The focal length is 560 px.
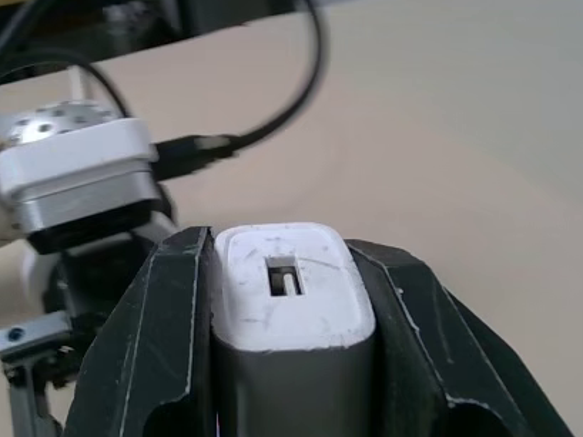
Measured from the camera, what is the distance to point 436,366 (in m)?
0.064

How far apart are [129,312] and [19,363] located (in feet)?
0.464

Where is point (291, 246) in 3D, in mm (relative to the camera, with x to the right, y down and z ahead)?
(0, 4, 88)

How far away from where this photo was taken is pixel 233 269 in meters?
0.083

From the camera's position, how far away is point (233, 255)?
0.283 ft

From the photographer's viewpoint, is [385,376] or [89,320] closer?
[385,376]

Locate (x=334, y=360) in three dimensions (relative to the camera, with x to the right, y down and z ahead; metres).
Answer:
(0.005, 0.018, 0.072)

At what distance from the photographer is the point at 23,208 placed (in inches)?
6.44

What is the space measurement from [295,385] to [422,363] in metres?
0.017

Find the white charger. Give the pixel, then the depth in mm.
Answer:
[292,325], 74 mm

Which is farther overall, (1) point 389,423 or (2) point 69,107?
(2) point 69,107

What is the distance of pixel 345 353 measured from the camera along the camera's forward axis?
72 mm

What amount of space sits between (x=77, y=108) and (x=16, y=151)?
0.104 meters

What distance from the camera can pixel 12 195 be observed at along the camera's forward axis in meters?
0.161

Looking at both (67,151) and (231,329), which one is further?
(67,151)

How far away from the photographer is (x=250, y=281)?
81 millimetres

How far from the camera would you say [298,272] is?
0.275 feet
